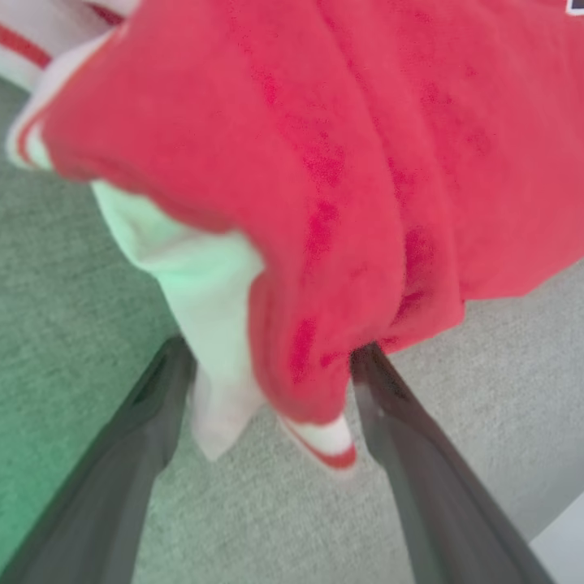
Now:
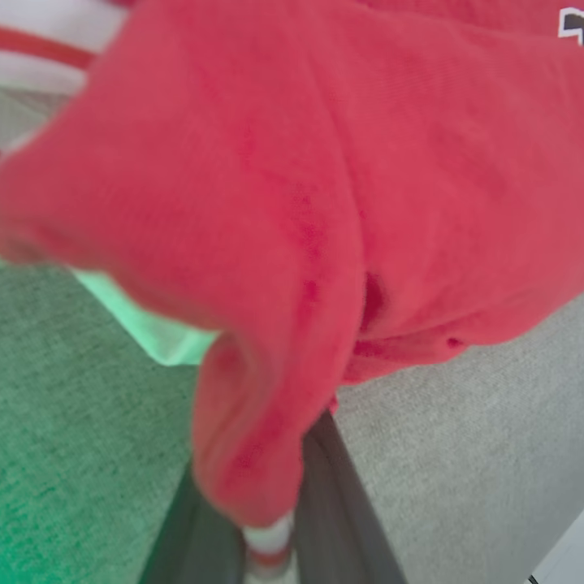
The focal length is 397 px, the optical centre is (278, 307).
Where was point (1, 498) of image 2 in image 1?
[15, 369]
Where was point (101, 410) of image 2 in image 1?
[108, 305]
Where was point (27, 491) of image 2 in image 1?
[38, 367]
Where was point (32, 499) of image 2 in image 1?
[42, 375]
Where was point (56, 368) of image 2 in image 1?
[73, 261]
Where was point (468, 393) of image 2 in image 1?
[453, 352]
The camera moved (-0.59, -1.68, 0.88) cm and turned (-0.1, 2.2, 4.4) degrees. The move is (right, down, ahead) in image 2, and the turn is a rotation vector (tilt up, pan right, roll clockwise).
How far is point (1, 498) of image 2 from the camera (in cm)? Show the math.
In image 1: (15, 369)
Lens distortion: too large to triangulate
Depth ≈ 6.6 cm
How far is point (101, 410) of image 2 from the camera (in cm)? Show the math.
In image 1: (108, 305)
Lens distortion: small
Corrected for the turn = (108, 305) rotated by (0.1, -2.2, -4.4) degrees = (90, 318)
Disparity in y = 318 - 410 = -92 px
Pixels from centre = 318 - 307 = 11 px
Depth = (focal length · move down - pixels from centre · move ahead) / disparity = (397 · (-1.68) - 11 · 0.88) / (-92) = (-666.96 - 9.68) / (-92) = -676.64 / (-92) = 7.4 cm
